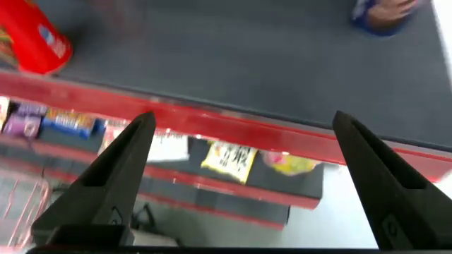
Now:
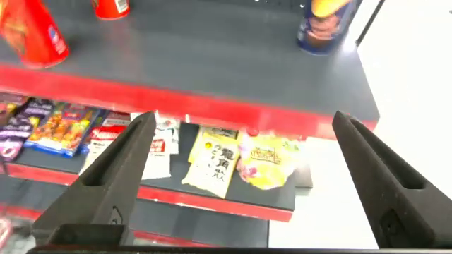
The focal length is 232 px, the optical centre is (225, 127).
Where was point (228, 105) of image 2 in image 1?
[250, 125]
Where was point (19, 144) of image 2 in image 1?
[38, 121]
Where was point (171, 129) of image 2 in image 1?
hidden
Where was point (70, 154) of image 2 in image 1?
[87, 133]
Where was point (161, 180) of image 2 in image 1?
[179, 163]
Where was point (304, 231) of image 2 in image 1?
[326, 201]
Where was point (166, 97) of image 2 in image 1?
[170, 112]
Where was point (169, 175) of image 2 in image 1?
[186, 158]
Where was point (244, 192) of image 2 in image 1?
[267, 176]
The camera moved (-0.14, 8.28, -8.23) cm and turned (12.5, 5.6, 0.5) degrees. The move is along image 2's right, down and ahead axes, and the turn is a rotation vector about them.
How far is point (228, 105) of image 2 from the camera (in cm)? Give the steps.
Same point in image 1: (250, 125)
Lens distortion: small
Corrected for the turn = (250, 125) rotated by (-12.5, -5.6, -0.5) degrees = (228, 176)
Parallax in y = 176 − 105 = 71 px
Pixels from centre = 176 − 127 = 49 px
Depth = (focal length × move down − pixels from centre × move ahead) / parallax = (232 × 8.28 − 49 × (-8.23)) / 71 = (1920.96 − (-403.27)) / 71 = 2324.23 / 71 = 32.7 cm
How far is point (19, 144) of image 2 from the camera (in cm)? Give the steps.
Same point in image 1: (38, 121)
Lens distortion: small
Corrected for the turn = (38, 121) rotated by (-12.5, -5.6, -0.5) degrees = (-7, 176)
Parallax in y = 176 − 144 = 32 px
Pixels from centre = 176 − 127 = 49 px
Depth = (focal length × move down − pixels from centre × move ahead) / parallax = (232 × 8.28 − 49 × (-8.23)) / 32 = (1920.96 − (-403.27)) / 32 = 2324.23 / 32 = 72.6 cm
